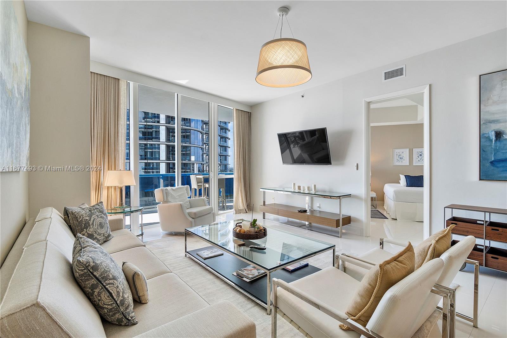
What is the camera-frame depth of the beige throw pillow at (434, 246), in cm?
142.0
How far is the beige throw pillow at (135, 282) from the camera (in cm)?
141.0
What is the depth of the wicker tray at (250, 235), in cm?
264.3
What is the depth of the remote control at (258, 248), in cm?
245.9
